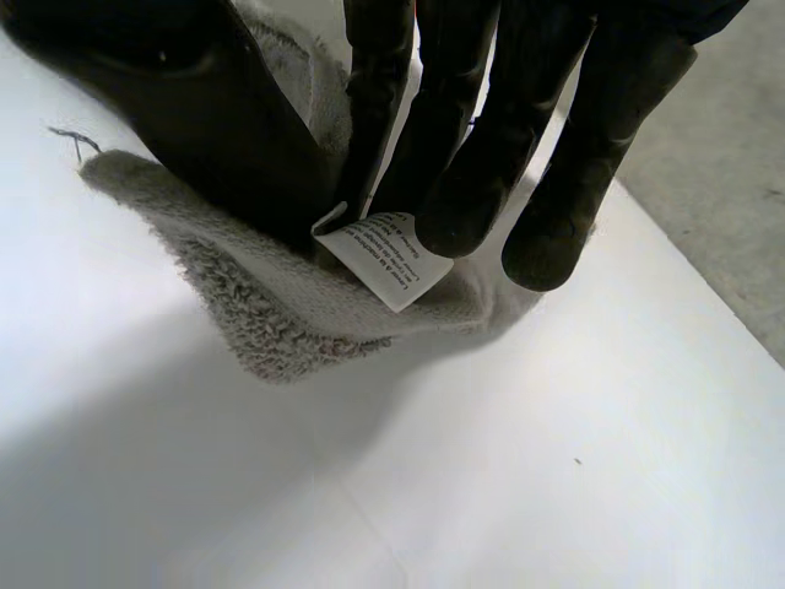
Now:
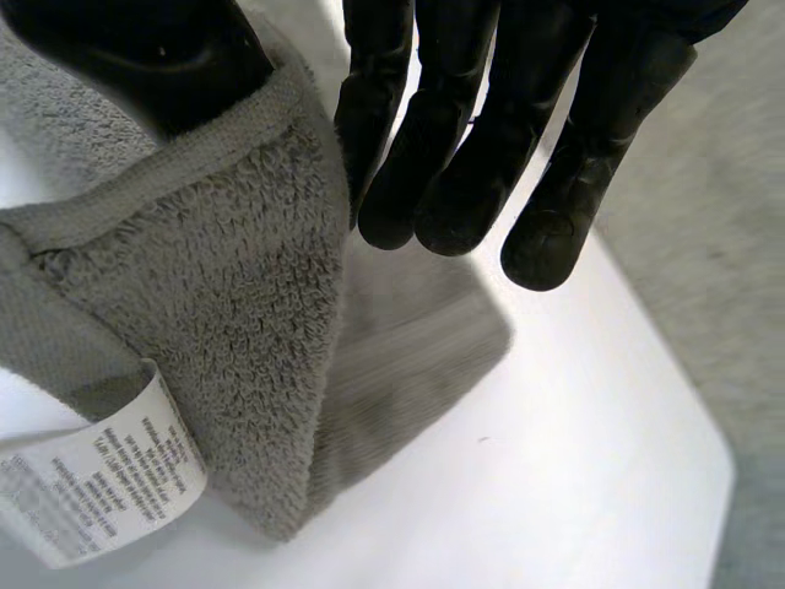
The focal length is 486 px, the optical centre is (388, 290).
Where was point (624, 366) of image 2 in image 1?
[692, 334]
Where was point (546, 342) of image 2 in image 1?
[613, 327]
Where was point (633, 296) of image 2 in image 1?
[679, 252]
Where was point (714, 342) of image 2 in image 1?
[778, 289]
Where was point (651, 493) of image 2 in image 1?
[756, 476]
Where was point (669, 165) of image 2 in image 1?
[702, 103]
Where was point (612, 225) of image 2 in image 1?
[643, 178]
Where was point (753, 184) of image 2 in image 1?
out of view
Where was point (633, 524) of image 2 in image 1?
[750, 519]
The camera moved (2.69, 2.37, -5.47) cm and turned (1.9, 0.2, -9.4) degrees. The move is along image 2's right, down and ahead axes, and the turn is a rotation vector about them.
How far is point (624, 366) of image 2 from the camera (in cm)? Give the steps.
In image 1: (692, 334)
Lens distortion: small
Without the rotation = (692, 334) rotated by (-1.9, -0.2, 9.4) degrees = (679, 399)
Disparity in x = 679 - 624 = 55 px
Pixels from centre = 679 - 388 = 291 px
Depth = (focal length · move right - pixels from centre · move ahead) / disparity = (486 · 2.69 - 291 · (-5.47)) / 55 = (1307.34 - (-1591.77)) / 55 = 2899.11 / 55 = 52.7 cm
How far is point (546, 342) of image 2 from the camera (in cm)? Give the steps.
In image 1: (613, 327)
Lens distortion: small
Without the rotation = (613, 327) rotated by (-1.9, -0.2, 9.4) degrees = (602, 379)
Disparity in x = 602 - 546 = 56 px
Pixels from centre = 602 - 388 = 214 px
Depth = (focal length · move right - pixels from centre · move ahead) / disparity = (486 · 2.69 - 214 · (-5.47)) / 56 = (1307.34 - (-1170.58)) / 56 = 2477.92 / 56 = 44.2 cm
